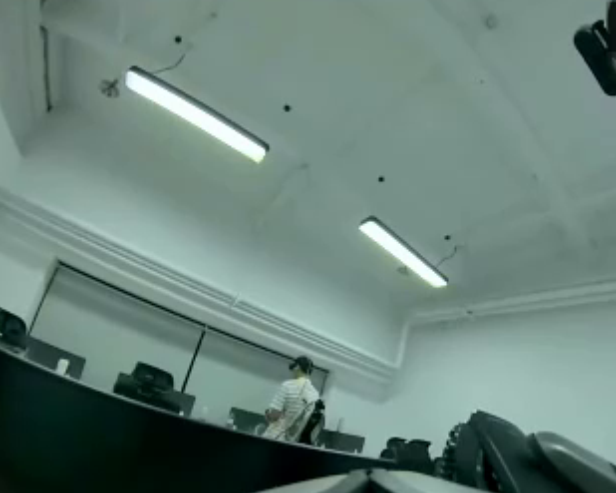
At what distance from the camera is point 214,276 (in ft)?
10.943

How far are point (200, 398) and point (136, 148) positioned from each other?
114.53 inches

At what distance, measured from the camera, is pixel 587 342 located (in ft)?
7.109

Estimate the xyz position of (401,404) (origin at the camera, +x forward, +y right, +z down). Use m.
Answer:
(3.633, 1.271, 2.164)

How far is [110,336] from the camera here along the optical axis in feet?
9.710

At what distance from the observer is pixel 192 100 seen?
2.120 m

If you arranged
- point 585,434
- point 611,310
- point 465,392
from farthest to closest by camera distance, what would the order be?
point 465,392
point 611,310
point 585,434

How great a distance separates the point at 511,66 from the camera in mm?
1688

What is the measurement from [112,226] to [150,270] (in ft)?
2.345

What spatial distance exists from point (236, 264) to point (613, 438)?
14.147 ft

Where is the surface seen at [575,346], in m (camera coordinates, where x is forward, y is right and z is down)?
(2.253, 2.750, 0.900)

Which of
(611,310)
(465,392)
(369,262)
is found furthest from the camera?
(369,262)

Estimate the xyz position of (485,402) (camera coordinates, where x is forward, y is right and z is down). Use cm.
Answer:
(273.5, 201.7, 172.3)

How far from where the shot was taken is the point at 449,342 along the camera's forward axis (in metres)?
3.560

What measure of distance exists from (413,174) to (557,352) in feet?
7.918

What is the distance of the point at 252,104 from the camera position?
270.1cm

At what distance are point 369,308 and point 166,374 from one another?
2.804 metres

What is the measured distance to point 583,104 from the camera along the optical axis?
160.2cm

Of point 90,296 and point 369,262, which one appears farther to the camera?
point 369,262

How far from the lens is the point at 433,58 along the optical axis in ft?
6.165

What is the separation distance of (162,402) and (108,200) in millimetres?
2280

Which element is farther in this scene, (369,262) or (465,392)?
(369,262)
